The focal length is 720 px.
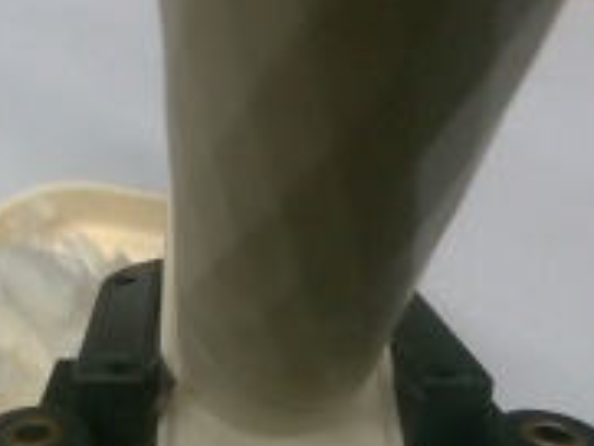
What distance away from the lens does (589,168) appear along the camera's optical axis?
29.4 cm

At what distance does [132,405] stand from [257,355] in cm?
1.7

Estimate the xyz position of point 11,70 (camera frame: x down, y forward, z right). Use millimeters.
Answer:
(-63, 284, -117)

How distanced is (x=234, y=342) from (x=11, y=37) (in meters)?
0.272

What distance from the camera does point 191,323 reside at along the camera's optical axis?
7.1 centimetres

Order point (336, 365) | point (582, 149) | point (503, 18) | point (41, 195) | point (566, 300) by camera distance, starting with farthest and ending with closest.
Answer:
point (582, 149), point (566, 300), point (41, 195), point (336, 365), point (503, 18)

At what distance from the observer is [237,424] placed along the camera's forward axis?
79 millimetres

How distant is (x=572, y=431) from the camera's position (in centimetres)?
7.6

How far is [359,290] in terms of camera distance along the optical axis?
62 millimetres

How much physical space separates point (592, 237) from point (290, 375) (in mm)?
226

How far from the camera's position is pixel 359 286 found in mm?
62

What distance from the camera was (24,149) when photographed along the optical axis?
0.260m

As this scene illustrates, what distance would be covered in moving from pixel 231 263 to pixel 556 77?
11.60 inches

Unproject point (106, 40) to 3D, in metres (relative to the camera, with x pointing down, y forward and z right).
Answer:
(-0.078, 0.304, -0.082)

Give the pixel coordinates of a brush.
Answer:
(323, 139)

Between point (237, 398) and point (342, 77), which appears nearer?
point (342, 77)

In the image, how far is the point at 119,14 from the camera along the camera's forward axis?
1.037 feet

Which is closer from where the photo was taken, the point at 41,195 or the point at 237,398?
the point at 237,398
